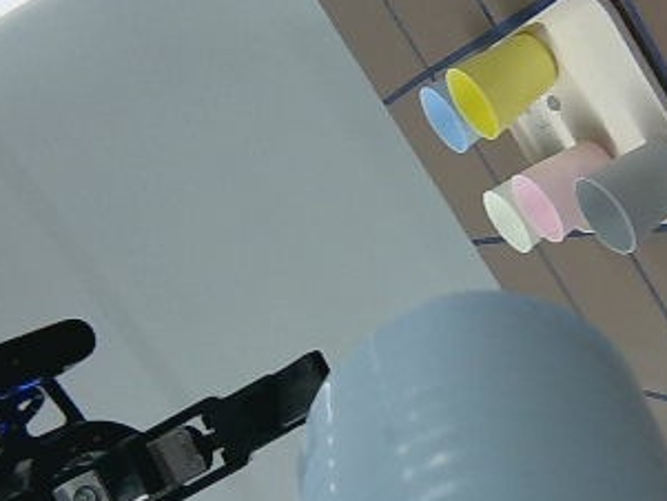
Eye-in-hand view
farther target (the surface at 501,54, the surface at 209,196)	surface at 209,196
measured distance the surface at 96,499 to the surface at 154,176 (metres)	2.25
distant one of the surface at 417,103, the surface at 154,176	surface at 154,176
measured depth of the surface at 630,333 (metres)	1.19
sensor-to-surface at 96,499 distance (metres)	0.40
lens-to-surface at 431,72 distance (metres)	1.26
